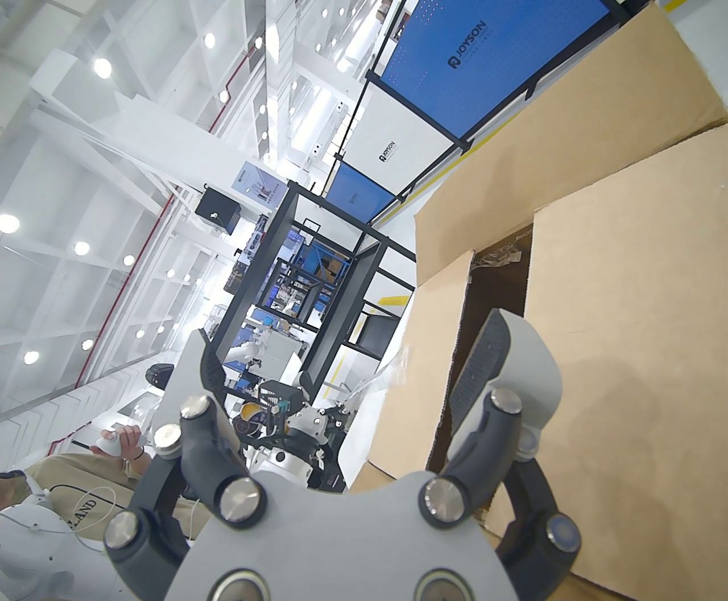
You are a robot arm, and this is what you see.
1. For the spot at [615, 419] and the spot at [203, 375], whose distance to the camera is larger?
The spot at [615, 419]
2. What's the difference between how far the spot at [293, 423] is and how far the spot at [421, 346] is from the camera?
12.5 cm
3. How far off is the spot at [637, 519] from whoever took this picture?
9.7 cm
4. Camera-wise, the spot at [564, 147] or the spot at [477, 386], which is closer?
The spot at [477, 386]
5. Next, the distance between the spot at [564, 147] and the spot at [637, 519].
23.8 cm
